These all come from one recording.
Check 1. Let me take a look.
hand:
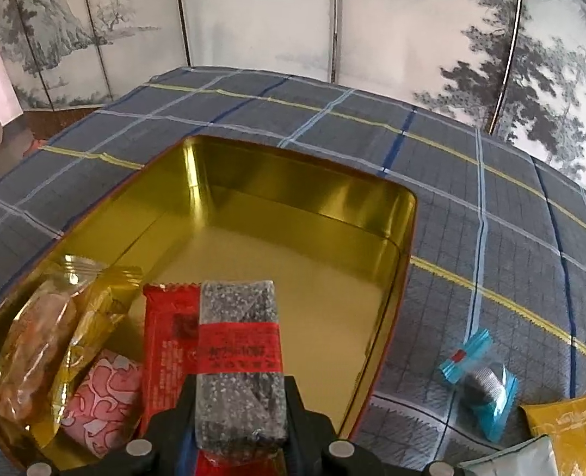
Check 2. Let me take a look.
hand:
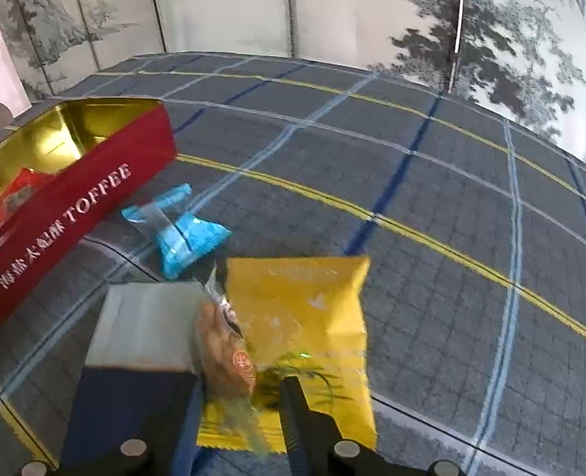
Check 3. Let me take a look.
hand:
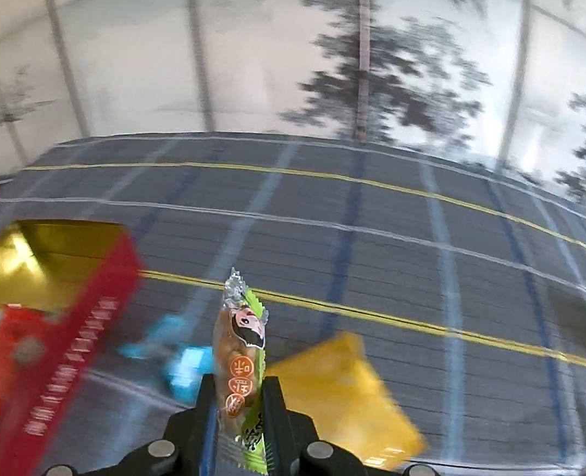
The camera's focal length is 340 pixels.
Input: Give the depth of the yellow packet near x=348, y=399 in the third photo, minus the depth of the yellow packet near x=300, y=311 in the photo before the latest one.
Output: 4.0 centimetres
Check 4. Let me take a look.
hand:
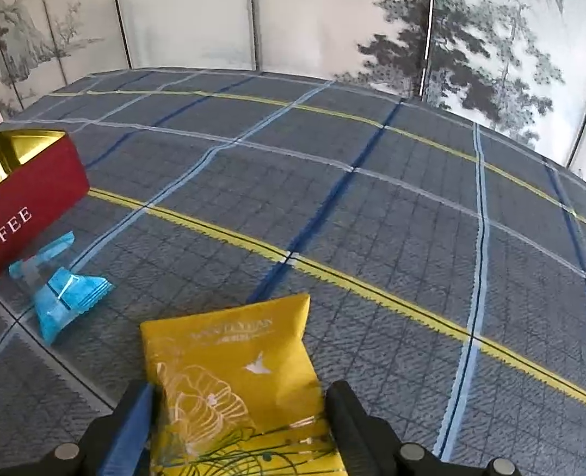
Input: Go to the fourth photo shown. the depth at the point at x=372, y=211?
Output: ~20.9 centimetres
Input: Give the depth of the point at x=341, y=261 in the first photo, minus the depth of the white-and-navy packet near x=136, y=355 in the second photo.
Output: 10.2 centimetres
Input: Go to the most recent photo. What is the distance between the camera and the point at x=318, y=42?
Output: ~82.3 centimetres
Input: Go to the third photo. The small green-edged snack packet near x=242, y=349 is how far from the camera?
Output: ~11.3 centimetres
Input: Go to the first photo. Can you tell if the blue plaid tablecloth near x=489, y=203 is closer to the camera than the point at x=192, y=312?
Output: no
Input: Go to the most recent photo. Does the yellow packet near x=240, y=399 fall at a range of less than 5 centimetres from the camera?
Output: no
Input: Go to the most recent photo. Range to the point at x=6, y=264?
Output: ~15.9 centimetres
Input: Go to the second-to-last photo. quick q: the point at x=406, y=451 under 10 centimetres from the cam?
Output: no
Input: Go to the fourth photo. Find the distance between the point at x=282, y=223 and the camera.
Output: ~19.5 centimetres
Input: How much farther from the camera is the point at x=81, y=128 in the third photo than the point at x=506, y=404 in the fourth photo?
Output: 93.7 centimetres
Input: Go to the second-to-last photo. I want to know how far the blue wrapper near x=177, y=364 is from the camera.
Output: ~18.6 centimetres
